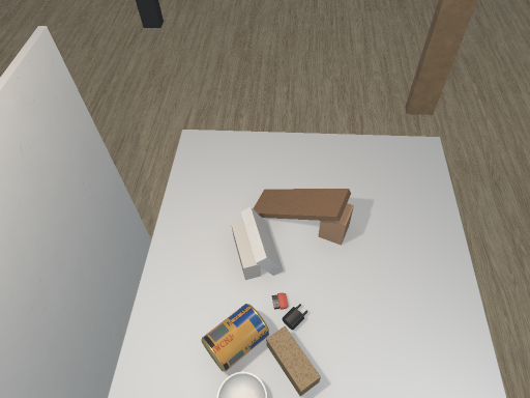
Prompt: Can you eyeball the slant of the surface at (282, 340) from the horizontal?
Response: 0 deg

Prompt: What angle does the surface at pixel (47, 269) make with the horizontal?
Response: 90 deg

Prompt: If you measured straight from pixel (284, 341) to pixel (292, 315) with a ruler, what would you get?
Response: 6 centimeters

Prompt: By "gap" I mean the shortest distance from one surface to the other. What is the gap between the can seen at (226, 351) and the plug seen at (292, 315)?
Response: 4 centimeters

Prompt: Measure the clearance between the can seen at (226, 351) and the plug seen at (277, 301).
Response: 4 centimeters

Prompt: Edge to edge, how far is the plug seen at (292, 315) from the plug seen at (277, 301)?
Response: 1 centimeter

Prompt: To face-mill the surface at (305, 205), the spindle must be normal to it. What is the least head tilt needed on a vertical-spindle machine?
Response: 27 deg

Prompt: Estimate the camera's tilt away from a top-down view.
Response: 37 deg

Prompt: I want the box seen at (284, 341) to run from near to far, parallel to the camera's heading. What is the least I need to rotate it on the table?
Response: 31 deg

